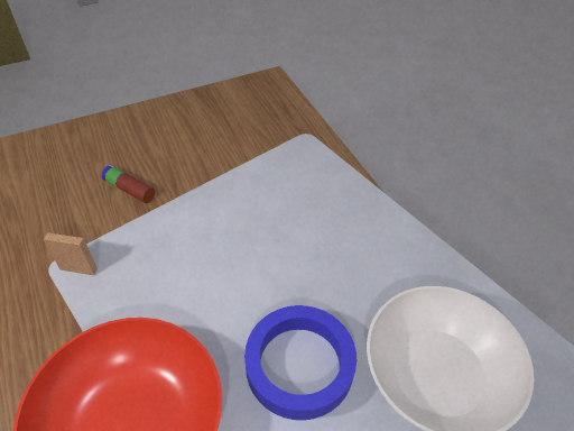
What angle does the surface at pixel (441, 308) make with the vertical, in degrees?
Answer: 42 deg
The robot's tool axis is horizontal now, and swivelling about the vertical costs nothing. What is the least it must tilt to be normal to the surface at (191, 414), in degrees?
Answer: 60 deg
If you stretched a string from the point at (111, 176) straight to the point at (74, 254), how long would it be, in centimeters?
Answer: 13 centimetres
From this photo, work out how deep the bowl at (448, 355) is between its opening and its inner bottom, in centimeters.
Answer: 3 centimetres
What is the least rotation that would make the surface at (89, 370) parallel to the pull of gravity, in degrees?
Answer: 53 deg
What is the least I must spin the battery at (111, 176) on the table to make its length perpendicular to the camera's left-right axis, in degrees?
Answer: 58 deg
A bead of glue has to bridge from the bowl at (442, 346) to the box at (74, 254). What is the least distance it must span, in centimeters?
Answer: 30 centimetres
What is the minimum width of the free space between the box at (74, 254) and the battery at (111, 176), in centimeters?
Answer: 10 centimetres
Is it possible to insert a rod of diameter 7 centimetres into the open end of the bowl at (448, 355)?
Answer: yes
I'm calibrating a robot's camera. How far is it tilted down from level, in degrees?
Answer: 49 deg
